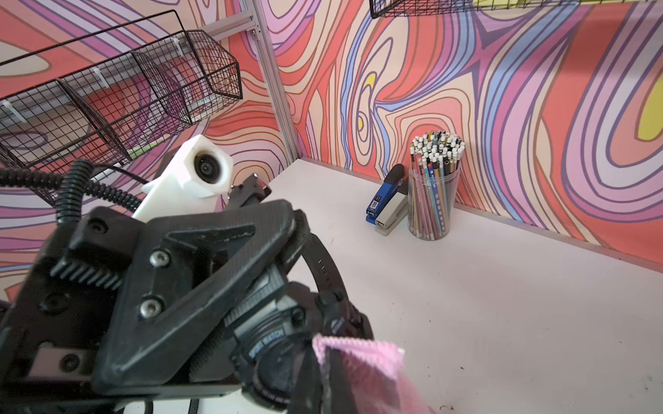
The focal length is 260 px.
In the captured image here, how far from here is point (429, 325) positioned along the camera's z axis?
417 mm

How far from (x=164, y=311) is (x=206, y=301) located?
0.02 m

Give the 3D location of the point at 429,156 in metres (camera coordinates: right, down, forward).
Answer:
(0.158, -0.076, 0.421)

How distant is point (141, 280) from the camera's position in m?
0.11

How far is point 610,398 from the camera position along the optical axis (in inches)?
12.57

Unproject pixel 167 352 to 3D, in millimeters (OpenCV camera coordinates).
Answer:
(-61, 51, 94)

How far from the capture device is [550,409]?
32.1cm

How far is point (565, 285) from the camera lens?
423 millimetres

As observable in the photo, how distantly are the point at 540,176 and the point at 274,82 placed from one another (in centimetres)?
67.0

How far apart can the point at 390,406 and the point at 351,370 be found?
0.063ft

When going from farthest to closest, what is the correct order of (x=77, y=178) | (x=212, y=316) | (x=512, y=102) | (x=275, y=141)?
(x=275, y=141) > (x=512, y=102) > (x=77, y=178) > (x=212, y=316)

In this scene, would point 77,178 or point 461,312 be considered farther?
point 461,312

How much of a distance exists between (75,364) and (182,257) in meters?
0.05

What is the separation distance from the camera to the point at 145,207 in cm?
15.4

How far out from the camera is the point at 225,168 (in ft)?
0.62

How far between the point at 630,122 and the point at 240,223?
0.55 m

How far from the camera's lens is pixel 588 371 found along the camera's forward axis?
34.1 cm

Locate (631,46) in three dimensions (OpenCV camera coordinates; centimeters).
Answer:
(38.3, -19.0, 33.9)

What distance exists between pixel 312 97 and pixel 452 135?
1.368 feet

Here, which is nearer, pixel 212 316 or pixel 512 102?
pixel 212 316

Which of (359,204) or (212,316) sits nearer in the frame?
(212,316)

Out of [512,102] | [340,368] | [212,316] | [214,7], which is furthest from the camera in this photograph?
[214,7]

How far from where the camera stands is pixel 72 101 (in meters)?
0.44
